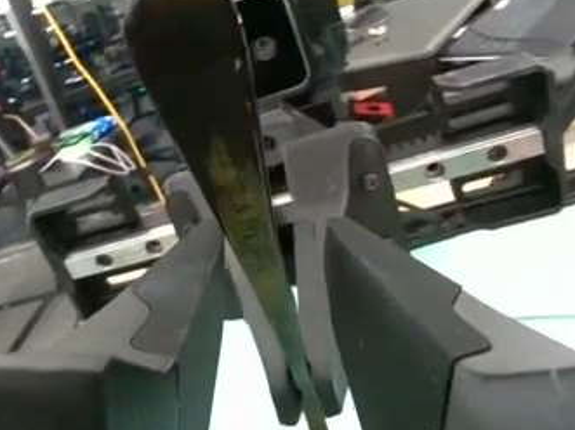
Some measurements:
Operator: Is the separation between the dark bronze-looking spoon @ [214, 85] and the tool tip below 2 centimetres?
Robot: No.
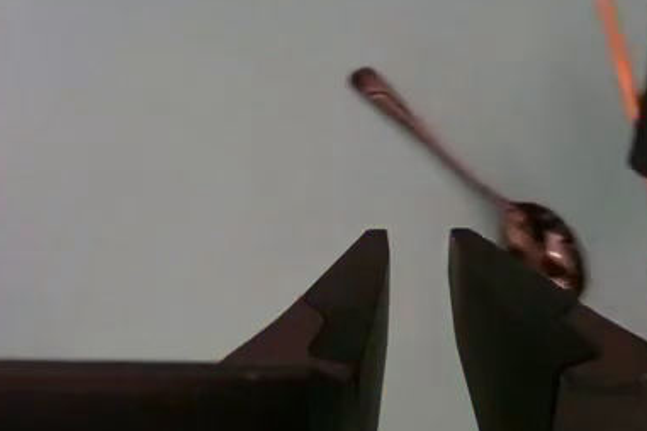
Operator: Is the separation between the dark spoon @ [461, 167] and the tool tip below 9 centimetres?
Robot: No.
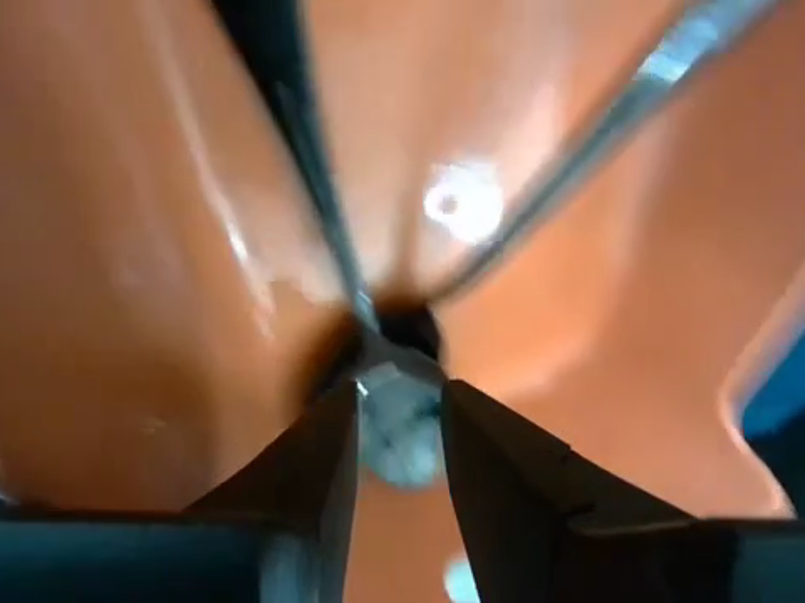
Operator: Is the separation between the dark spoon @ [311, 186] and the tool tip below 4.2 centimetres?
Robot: No.
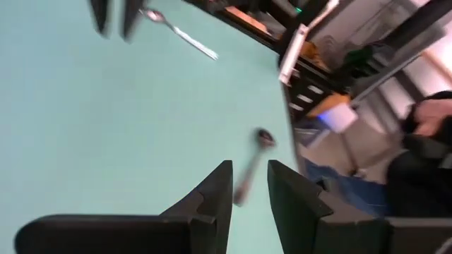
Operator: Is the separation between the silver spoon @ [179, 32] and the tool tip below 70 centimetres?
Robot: Yes.
